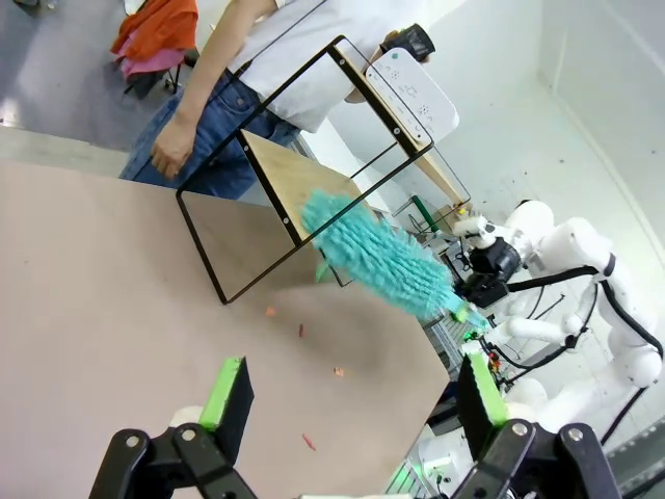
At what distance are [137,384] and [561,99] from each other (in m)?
3.696

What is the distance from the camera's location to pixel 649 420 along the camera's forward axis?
7.712ft

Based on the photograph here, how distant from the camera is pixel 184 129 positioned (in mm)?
639

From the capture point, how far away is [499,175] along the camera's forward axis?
317.4cm

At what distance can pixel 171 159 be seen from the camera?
2.125 feet

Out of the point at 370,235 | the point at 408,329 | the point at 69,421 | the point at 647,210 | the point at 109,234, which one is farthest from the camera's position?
the point at 647,210

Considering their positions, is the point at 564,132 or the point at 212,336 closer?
the point at 212,336

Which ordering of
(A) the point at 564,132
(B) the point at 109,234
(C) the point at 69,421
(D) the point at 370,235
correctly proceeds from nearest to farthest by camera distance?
1. (C) the point at 69,421
2. (B) the point at 109,234
3. (D) the point at 370,235
4. (A) the point at 564,132

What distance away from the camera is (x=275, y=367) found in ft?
1.824

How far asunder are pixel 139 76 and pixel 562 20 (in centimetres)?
301.1

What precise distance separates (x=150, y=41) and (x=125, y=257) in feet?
7.424

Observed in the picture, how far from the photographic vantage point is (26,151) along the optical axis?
1.247 meters

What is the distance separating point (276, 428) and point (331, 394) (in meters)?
0.164

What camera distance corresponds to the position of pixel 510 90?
2871mm

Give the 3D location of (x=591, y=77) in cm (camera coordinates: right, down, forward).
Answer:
(189.2, -144.3, 210.8)

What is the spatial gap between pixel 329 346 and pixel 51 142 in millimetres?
1767

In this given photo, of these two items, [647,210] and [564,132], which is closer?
[647,210]

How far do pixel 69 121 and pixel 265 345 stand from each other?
1959 millimetres

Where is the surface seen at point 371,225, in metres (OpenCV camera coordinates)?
(0.046, -0.065, 0.546)

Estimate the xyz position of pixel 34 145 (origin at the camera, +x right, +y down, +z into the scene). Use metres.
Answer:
(-1.471, -0.599, 1.306)

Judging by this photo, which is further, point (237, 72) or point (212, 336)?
point (237, 72)

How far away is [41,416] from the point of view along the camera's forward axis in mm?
243

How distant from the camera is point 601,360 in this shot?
2547 mm
